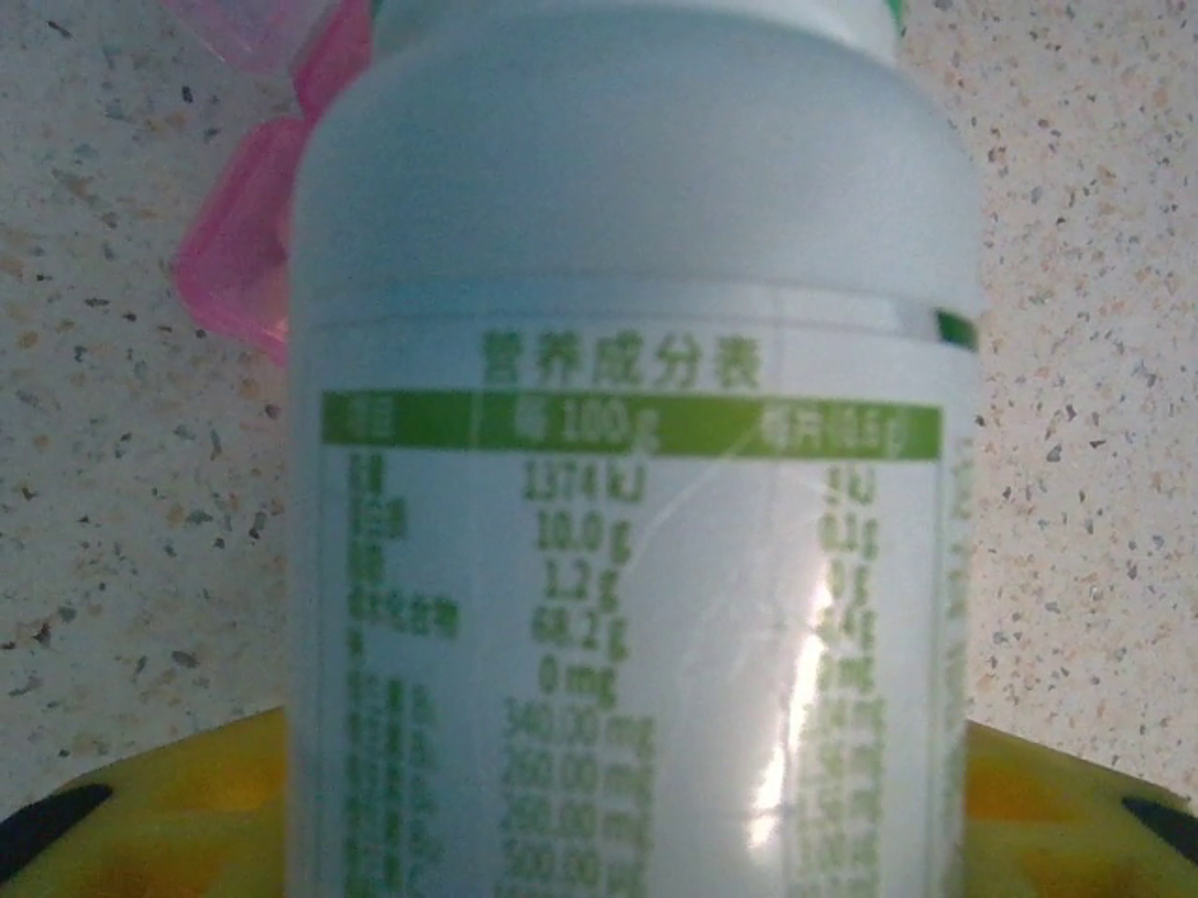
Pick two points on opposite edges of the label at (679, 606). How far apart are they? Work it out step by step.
Real size ≈ 4.8 cm
Endpoints: (301, 602), (962, 609)
Size in pixels = sqrt((962 - 301)^2 + (609 - 602)^2) = 661 px
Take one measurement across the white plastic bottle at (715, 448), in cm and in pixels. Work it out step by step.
Real size ≈ 5.1 cm
Endpoints: (292, 447), (970, 450)
Size in pixels = sqrt((970 - 292)^2 + (450 - 447)^2) = 678 px
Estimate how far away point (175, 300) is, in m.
0.107
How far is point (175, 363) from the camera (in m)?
0.107
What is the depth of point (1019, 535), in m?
0.151
